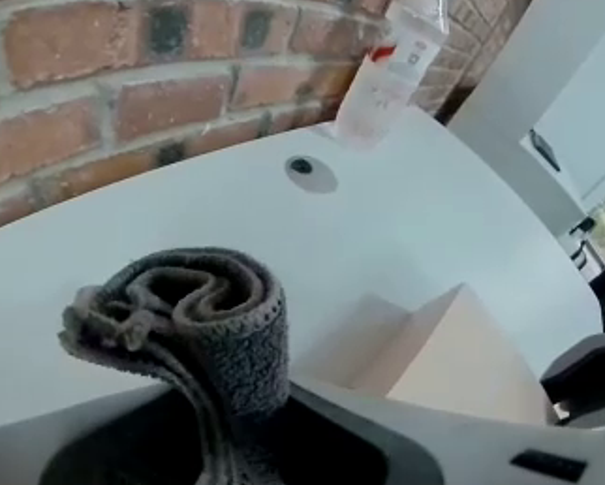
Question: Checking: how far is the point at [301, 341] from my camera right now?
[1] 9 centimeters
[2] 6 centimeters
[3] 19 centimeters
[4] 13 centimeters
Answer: [3]

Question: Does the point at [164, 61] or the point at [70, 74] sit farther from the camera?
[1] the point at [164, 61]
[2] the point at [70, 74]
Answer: [1]

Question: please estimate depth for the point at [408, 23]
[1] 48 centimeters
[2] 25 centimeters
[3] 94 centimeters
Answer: [2]

